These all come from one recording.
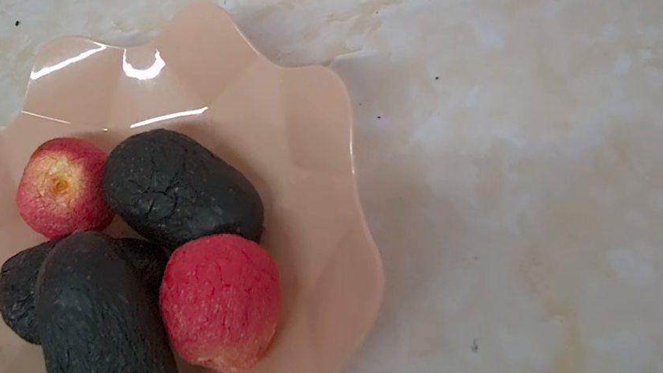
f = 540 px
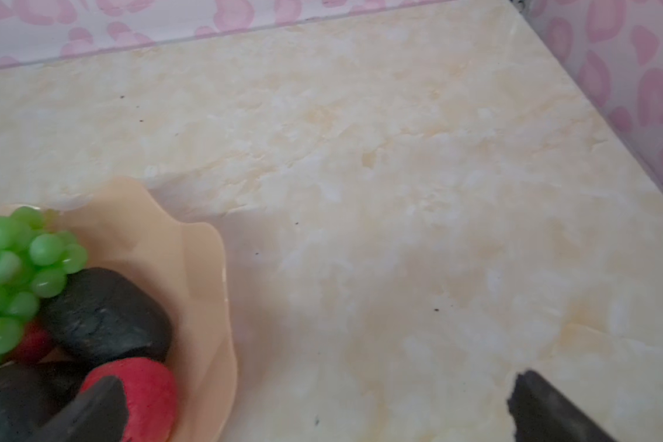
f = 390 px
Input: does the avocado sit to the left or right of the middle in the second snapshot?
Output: Left.
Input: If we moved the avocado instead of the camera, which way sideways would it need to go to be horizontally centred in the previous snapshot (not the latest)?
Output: Right.
